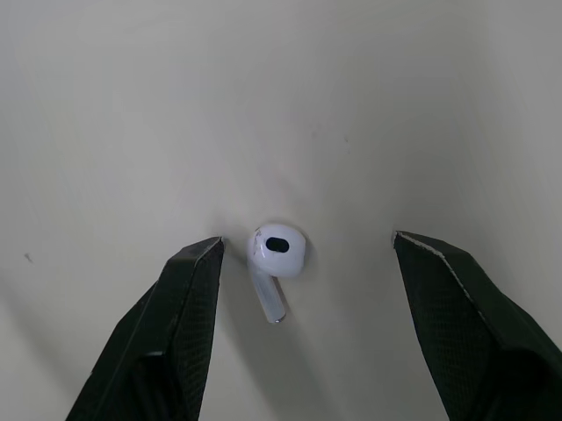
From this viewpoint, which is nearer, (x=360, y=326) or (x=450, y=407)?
(x=450, y=407)

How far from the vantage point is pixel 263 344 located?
114mm

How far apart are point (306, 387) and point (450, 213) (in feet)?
0.24

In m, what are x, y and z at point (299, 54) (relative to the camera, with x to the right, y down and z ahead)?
(0.005, -0.043, 0.094)

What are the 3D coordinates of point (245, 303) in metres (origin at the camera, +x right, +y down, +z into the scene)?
(-0.012, 0.030, 0.111)

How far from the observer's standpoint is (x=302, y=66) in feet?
0.31

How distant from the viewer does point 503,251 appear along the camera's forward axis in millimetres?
105

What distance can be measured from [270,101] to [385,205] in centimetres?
4.5

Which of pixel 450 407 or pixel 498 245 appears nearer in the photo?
pixel 450 407

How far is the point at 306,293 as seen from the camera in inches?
4.30

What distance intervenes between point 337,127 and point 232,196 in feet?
0.12

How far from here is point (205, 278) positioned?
0.08 m

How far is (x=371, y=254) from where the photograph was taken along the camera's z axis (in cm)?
10.5

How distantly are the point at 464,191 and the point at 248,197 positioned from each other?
0.211ft

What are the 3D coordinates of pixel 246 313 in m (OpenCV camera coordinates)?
(-0.012, 0.033, 0.112)

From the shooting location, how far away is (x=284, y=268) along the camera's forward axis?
0.10m

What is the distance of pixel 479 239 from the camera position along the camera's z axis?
10.4 centimetres

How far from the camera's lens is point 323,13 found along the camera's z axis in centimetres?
9.1

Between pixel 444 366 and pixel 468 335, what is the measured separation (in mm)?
13

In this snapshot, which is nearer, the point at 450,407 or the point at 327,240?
the point at 450,407

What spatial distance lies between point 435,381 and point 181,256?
0.07m
